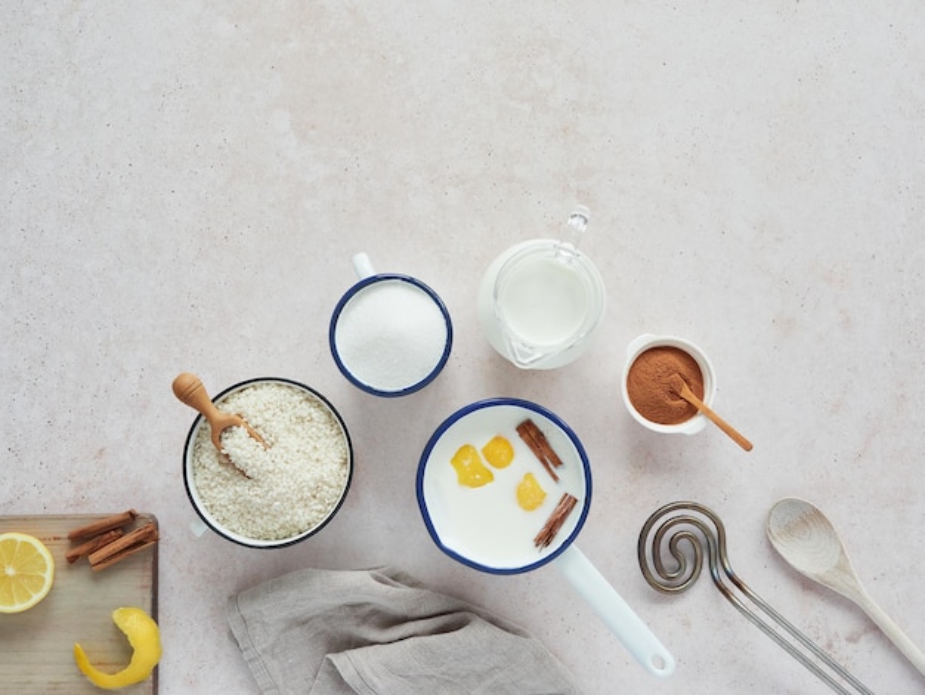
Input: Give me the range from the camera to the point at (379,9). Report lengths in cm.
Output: I'd estimate 117.8 centimeters.
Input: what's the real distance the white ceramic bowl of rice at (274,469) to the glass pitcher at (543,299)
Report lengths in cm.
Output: Close to 26.5 centimeters.
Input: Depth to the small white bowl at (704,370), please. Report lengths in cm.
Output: Around 113.9 centimeters.
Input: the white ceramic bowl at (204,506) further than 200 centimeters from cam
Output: no
